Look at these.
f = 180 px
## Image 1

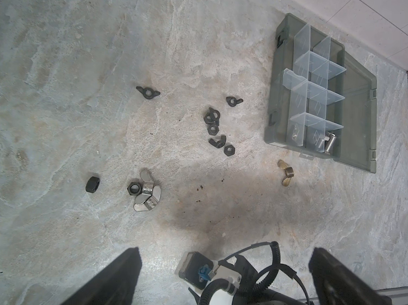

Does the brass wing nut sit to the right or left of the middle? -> Right
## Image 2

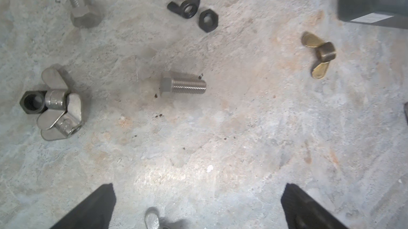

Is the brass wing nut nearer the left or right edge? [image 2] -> Right
